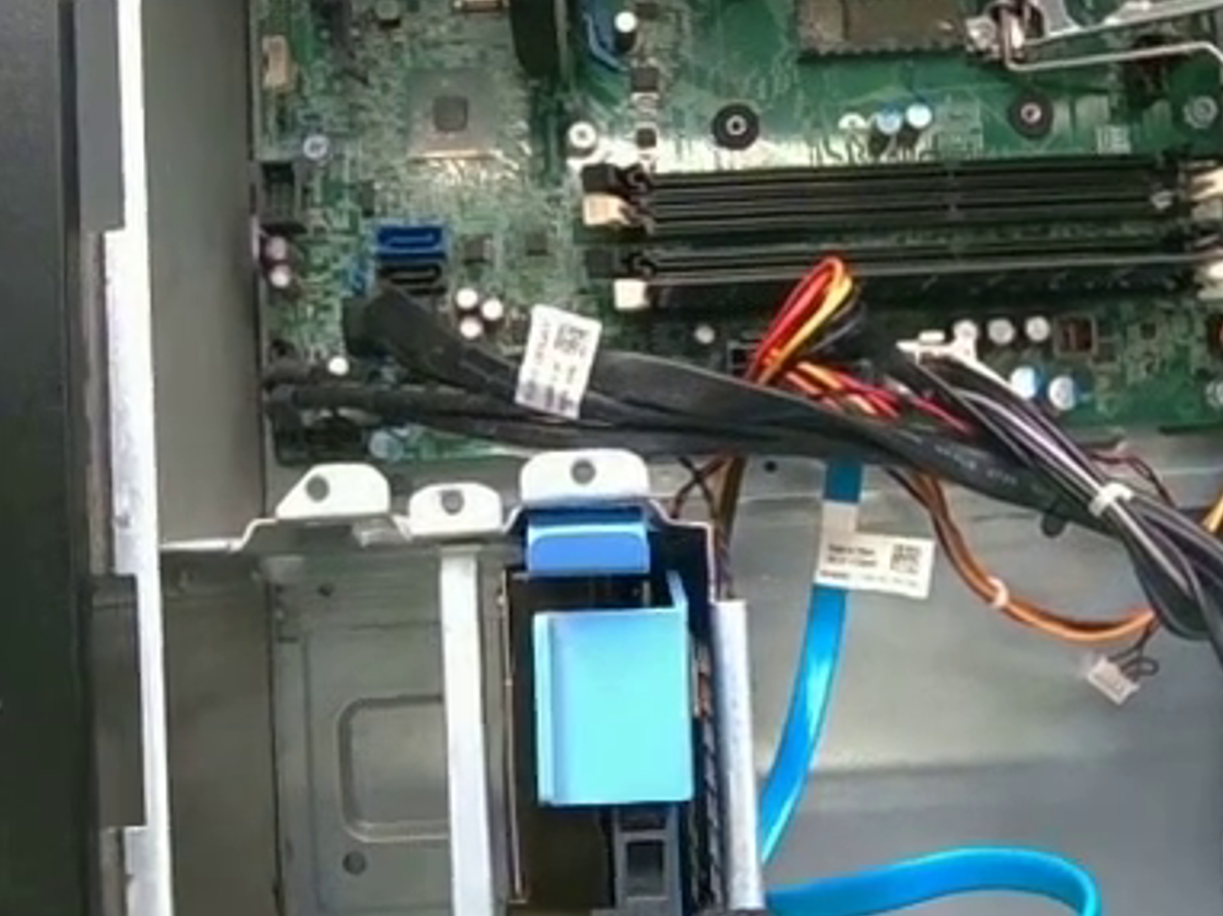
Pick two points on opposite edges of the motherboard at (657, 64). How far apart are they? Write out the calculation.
Real span ≈ 24.2 cm
Edge pixels: (257, 64), (1221, 64)
Apparent span = 1221 - 257 = 964 px
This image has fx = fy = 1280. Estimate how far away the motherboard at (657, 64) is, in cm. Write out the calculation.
Distance = focal length × real span / apparent span = 1280 × 24.2 / 964 = 32.1 cm
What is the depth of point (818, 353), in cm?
26.4
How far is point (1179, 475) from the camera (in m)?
0.321
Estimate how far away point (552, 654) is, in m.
0.173
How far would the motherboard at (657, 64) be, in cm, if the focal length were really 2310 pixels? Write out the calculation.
Distance = focal length × real span / apparent span = 2310 × 24.2 / 964 = 58.0 cm
